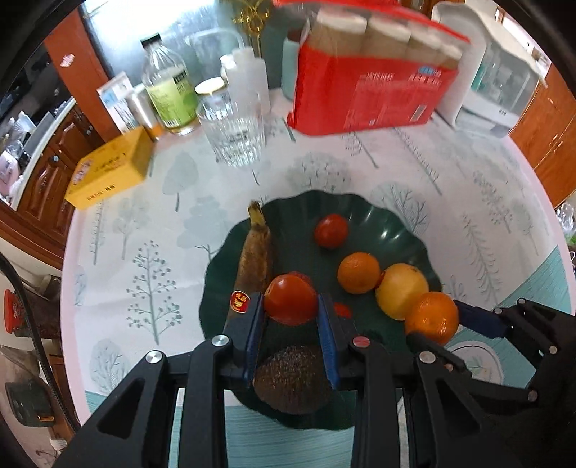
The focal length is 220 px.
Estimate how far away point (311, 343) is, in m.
0.19
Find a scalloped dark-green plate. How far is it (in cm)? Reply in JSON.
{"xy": [392, 230], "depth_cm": 22.1}
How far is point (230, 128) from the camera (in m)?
0.24
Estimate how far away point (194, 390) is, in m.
0.05
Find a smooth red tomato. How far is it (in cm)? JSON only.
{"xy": [290, 300], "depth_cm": 11.0}
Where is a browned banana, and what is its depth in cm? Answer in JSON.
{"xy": [256, 259], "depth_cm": 19.0}
